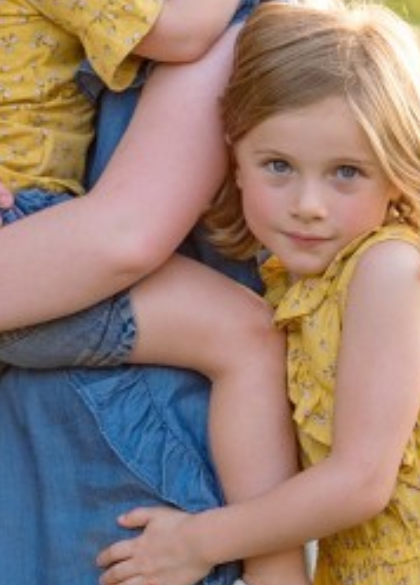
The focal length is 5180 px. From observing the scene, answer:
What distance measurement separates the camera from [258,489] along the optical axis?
4.40 m

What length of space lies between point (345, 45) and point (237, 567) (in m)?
0.50

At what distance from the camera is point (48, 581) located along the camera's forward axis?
14.9ft

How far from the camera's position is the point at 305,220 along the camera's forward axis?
14.1 ft

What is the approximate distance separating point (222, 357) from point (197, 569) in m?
0.18

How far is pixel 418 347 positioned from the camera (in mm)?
4274

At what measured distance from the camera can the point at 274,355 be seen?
4.42m

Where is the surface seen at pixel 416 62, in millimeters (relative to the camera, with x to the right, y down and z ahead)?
(175, -195, 4382)

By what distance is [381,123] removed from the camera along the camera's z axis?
427cm

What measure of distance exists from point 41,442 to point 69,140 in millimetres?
264

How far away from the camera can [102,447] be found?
4.47 m

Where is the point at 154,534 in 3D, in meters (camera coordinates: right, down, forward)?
(-0.05, 0.21, 4.42)

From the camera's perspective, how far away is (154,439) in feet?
14.7

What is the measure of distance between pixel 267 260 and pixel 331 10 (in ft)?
0.91

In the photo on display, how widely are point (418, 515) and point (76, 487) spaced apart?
0.32 meters

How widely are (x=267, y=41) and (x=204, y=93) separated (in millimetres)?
97

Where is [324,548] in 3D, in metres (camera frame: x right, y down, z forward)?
(0.10, 0.23, 4.57)

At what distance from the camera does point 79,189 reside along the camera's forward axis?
14.7ft
